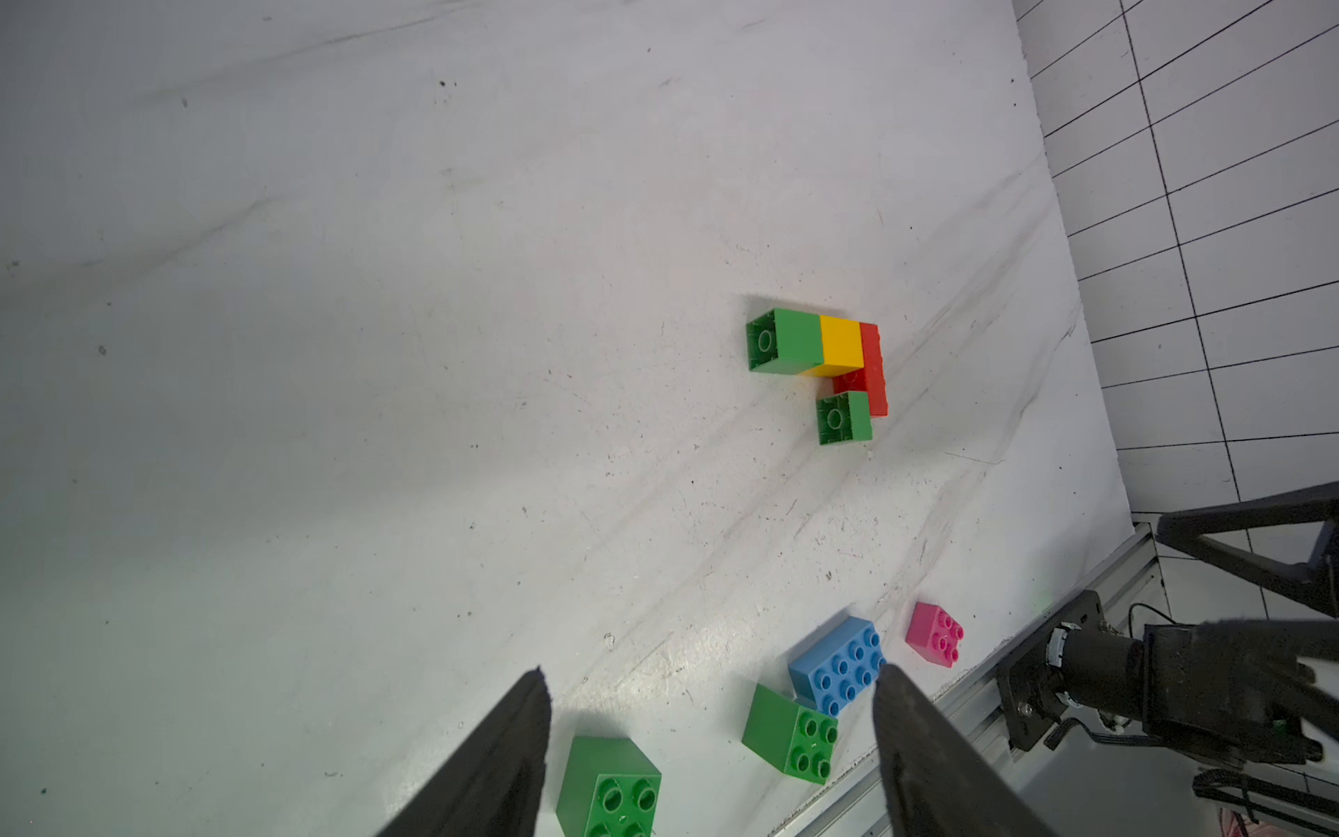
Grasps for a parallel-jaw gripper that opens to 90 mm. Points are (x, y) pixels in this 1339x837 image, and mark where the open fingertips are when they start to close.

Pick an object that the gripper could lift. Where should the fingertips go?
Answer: [[800, 409], [831, 303]]

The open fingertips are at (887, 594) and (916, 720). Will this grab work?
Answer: No

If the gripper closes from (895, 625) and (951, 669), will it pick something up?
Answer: Yes

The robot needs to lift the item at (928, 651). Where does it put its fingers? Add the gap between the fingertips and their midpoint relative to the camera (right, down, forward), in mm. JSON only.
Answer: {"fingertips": [[911, 576], [943, 692]], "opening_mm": 88, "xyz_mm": [181, 154, 364]}

